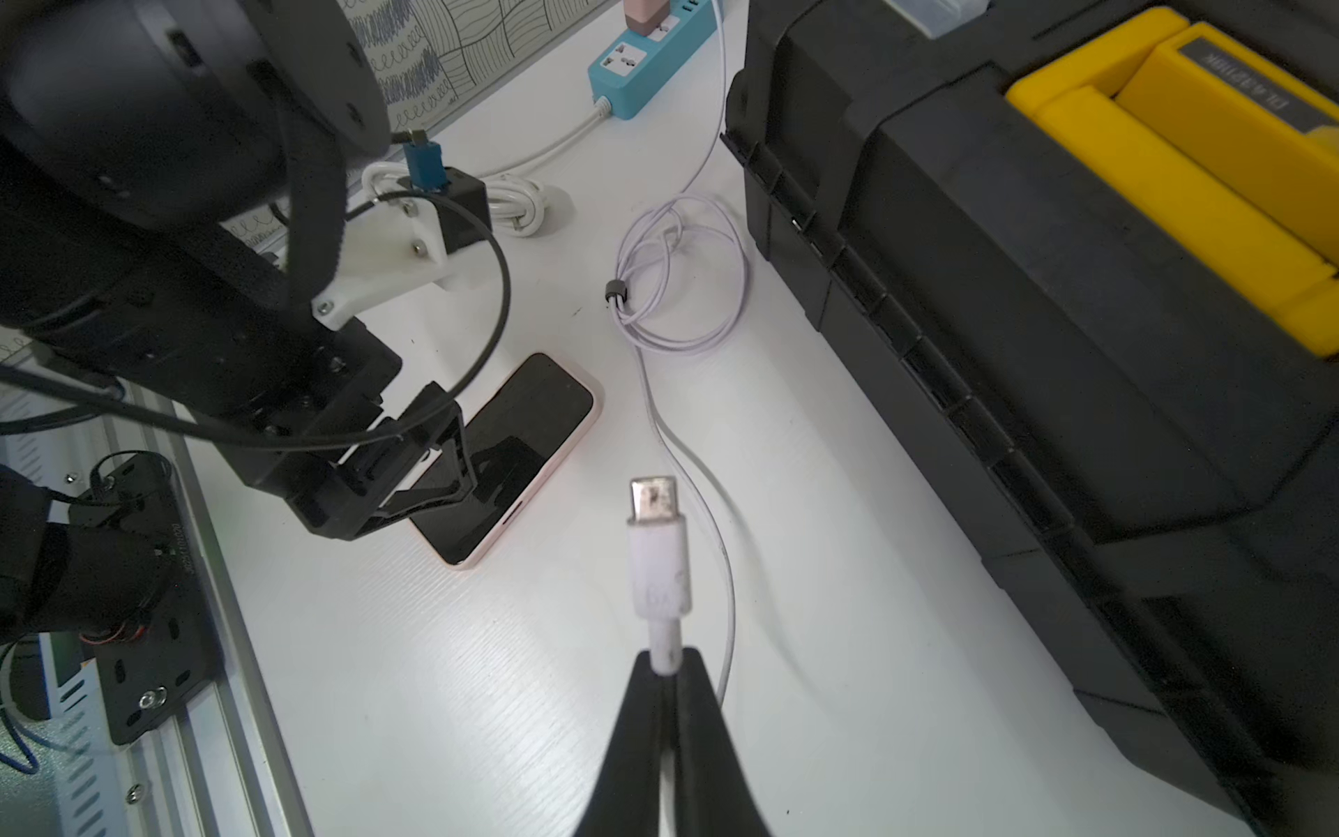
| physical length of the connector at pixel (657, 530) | 0.033 m. |
